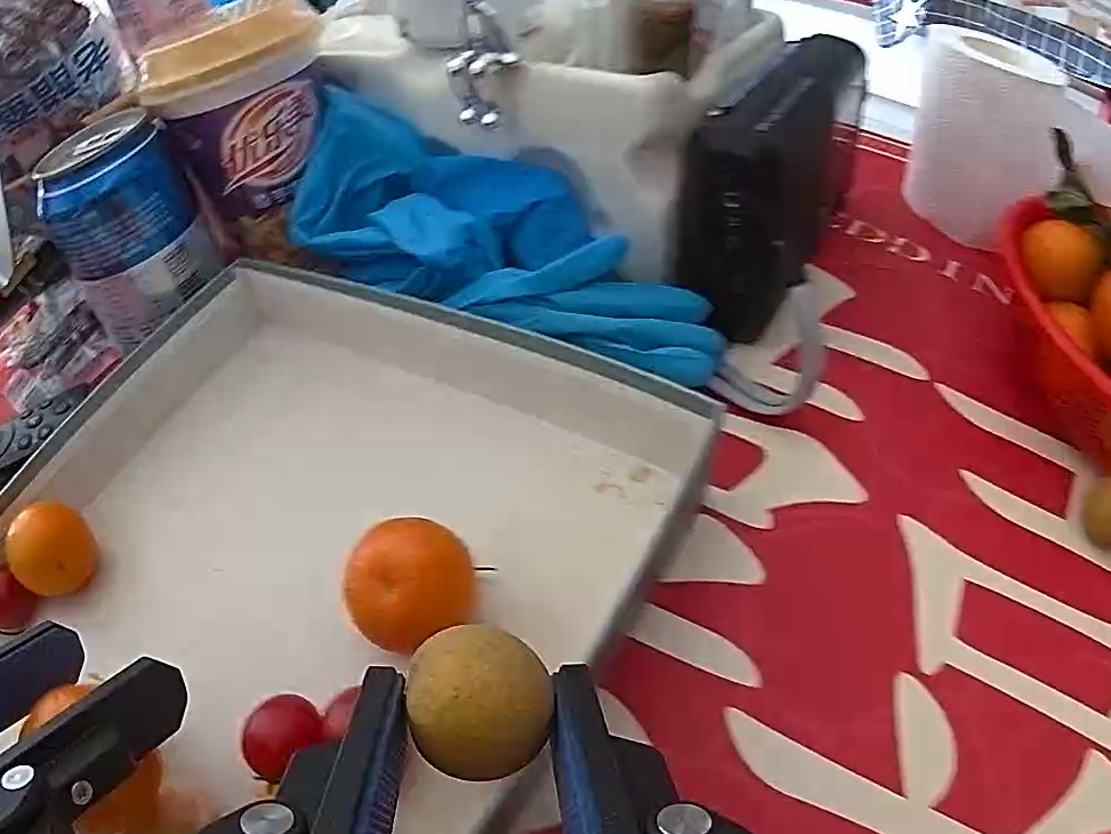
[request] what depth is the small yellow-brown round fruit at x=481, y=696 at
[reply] Approx. 0.104 metres
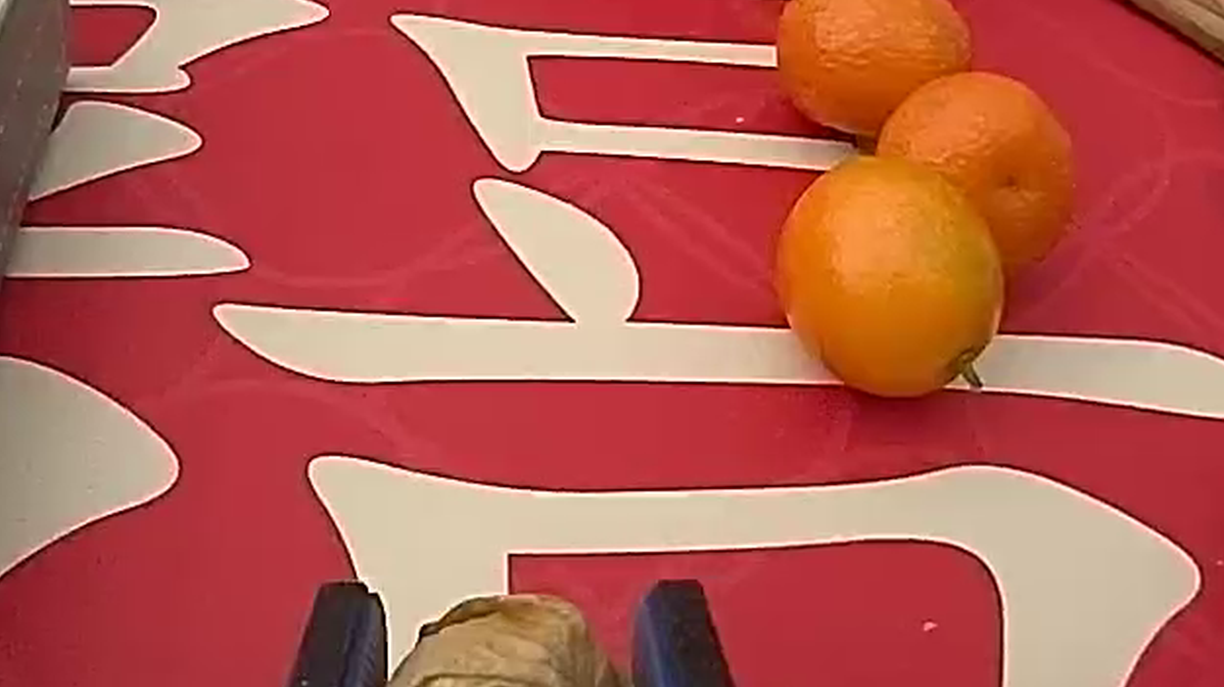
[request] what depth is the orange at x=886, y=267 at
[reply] Approx. 0.165 metres
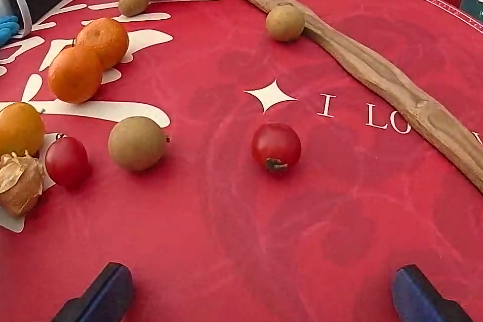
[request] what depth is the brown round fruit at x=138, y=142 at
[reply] Approx. 0.129 metres
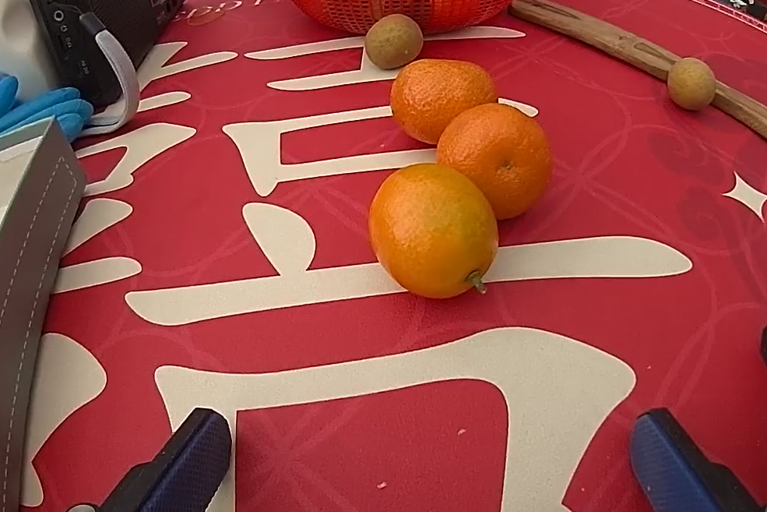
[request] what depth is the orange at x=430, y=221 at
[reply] Approx. 0.116 metres
